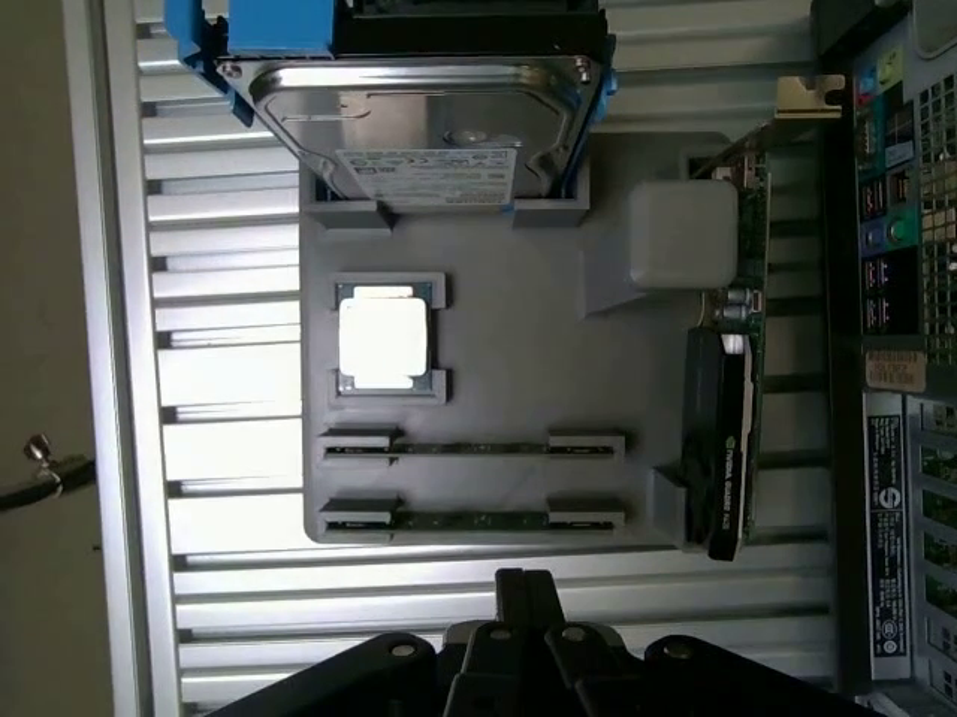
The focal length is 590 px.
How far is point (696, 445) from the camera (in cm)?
25.2
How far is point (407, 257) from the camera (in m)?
0.30
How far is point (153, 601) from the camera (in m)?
0.32
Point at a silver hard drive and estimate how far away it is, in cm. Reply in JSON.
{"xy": [434, 133], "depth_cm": 18.3}
